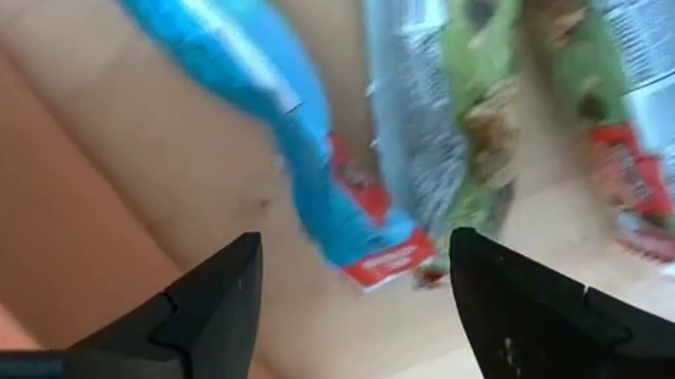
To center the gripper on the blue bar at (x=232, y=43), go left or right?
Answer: Left.
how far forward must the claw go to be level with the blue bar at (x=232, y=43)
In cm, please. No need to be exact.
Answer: 2 cm.
